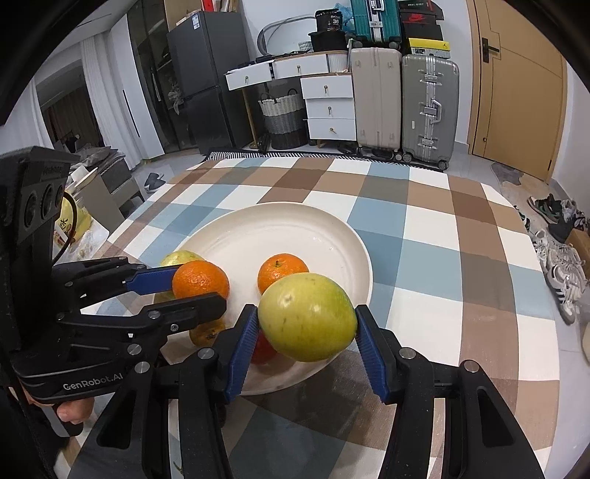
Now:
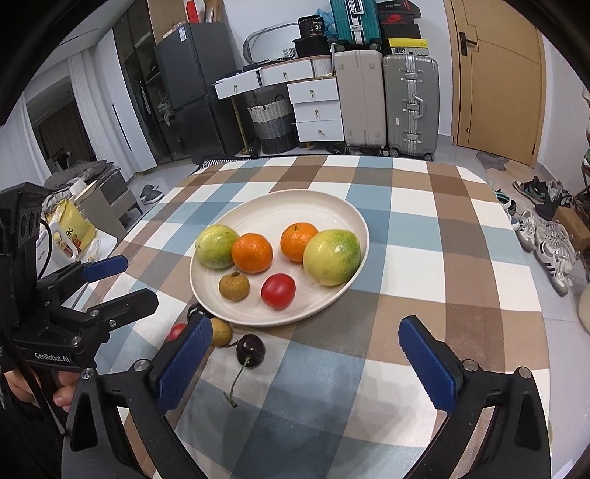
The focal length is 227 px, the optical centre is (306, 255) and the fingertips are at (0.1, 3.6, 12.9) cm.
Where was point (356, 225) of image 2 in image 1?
[356, 256]
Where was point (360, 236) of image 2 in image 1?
[360, 274]
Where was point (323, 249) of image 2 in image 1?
[289, 305]
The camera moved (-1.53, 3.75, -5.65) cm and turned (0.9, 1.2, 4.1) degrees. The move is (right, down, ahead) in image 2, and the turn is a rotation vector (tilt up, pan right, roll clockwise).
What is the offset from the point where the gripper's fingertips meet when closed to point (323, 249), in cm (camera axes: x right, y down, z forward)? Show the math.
Same point in image 1: (289, 305)
Lens distortion: small
Corrected for the turn = (289, 305) rotated by (-0.9, -1.2, -4.1) degrees = (288, 310)
Shift in y = 310 − 249 = 61 px
Pixels from centre = 310 − 255 = 55 px
Depth = (focal length × move down − pixels from centre × move ahead) ÷ shift = (227 × 3.75 − 55 × (-5.65)) ÷ 61 = (851.25 − (-310.75)) ÷ 61 = 1162 ÷ 61 = 19.0 cm
Right of the camera = (x − centre x) × depth ÷ focal length = (323 − 306) × 19.0 ÷ 227 = 1.4 cm
Down from the camera = (y − centre y) × depth ÷ focal length = (249 − 255) × 19.0 ÷ 227 = -0.5 cm
Offset = (right, down, depth) − fingertips = (1.4, -0.5, 19.0) − (0.1, 3.6, 12.9) = (1.3, -4.1, 6.1) cm
Would closing now pinch that exact spot? no
